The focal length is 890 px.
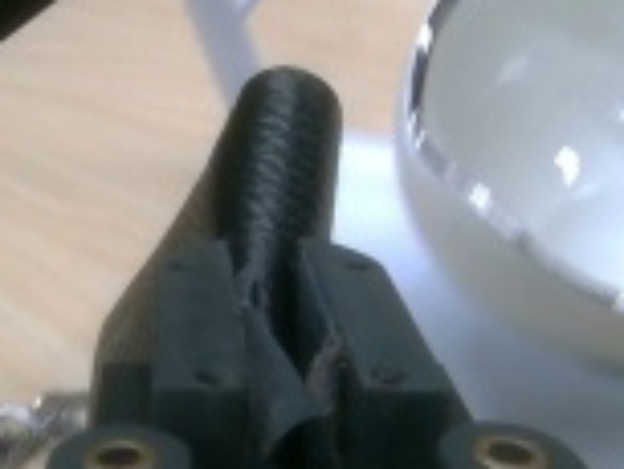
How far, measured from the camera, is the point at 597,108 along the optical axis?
0.289m

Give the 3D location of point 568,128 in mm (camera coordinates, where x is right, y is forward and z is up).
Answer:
(78, 289, 33)

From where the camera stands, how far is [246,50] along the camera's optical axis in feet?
1.175

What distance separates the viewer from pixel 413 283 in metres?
0.316

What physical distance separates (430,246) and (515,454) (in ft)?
0.592

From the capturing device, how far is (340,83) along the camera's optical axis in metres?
0.441

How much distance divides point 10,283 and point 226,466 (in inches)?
13.53

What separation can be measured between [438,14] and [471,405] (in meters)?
0.116

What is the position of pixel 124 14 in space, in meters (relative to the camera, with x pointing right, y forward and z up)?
(-0.121, 0.559, 0.141)

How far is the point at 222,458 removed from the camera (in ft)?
0.252

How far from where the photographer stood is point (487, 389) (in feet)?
0.915

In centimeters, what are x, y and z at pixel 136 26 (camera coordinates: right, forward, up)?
(-10.9, 54.2, 12.9)

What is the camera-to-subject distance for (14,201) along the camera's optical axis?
0.442 m

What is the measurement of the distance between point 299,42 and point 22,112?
168 mm

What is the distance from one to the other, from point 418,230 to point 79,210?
21.7cm

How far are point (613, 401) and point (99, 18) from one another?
1.370 ft

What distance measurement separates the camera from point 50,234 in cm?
41.3

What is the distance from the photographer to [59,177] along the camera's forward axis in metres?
0.448
